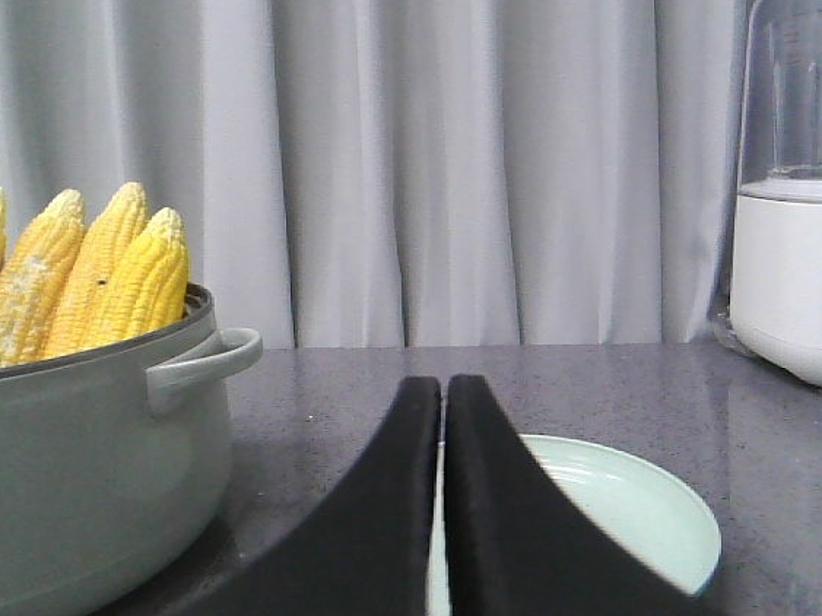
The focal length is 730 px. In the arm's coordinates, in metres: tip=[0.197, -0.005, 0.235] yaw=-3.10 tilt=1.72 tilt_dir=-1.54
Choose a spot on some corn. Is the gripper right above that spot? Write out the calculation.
Corn: at (79, 270)
Going straight down, the gripper lands: below the picture
Gap right in the picture ≈ -0.223 m
Gap up in the picture ≈ 0.335 m
Picture right, in the arm's axes = (cos(yaw), sin(yaw)) = (cos(-3.10), sin(-3.10)) = (-0.999, -0.042)
Picture up, in the arm's axes = (-sin(yaw), cos(yaw)) = (0.042, -0.999)
Move = gap right × picture right + gap up × picture up = -0.223 × (-0.999, -0.042) + 0.335 × (0.042, -0.999) = (0.237, -0.325) m
Goal = tip + move = (0.197, -0.005) + (0.237, -0.325) = (0.434, -0.330) m
Length of the move = √(0.237² + (-0.325)²) = 0.402 m
Lined up (within 0.02 m)? 0.402 ≥ 0.02, so no
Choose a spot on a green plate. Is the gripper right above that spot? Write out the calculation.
Green plate: at (621, 514)
Going straight down, the gripper lands: below the picture
Gap right in the picture ≈ 0.094 m
Gap up in the picture ≈ 0.255 m
Picture right, in the arm's axes = (cos(yaw), sin(yaw)) = (cos(-3.10), sin(-3.10)) = (-0.999, -0.042)
Picture up, in the arm's axes = (-sin(yaw), cos(yaw)) = (0.042, -0.999)
Move = gap right × picture right + gap up × picture up = 0.094 × (-0.999, -0.042) + 0.255 × (0.042, -0.999) = (-0.083, -0.259) m
Goal = tip + move = (0.197, -0.005) + (-0.083, -0.259) = (0.114, -0.264) m
Length of the move = √((-0.083)² + (-0.259)²) = 0.272 m
Lined up (within 0.02 m)? 0.272 ≥ 0.02, so no
